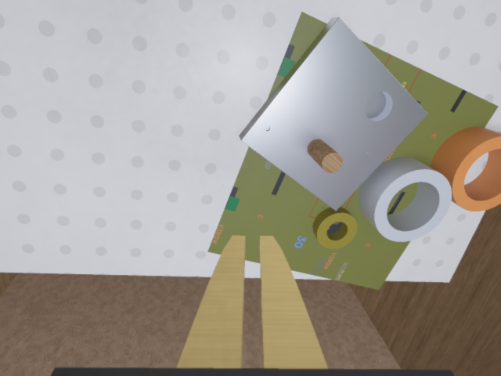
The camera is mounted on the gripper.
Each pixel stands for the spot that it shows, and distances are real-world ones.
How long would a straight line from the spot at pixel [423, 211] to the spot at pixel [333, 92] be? 22.8 centimetres
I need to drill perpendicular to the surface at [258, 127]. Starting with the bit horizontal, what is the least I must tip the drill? 89°
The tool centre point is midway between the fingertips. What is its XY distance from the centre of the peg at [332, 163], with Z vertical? 13.0 centimetres
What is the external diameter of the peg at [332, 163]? 2.4 centimetres
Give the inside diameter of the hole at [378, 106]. 3.6 centimetres
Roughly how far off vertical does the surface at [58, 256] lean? 90°
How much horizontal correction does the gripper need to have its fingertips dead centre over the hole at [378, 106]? 19.8 centimetres
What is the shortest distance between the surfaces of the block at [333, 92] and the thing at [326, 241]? 0.5 centimetres
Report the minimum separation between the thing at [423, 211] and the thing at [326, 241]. 1.6 centimetres
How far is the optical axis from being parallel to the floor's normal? 27°
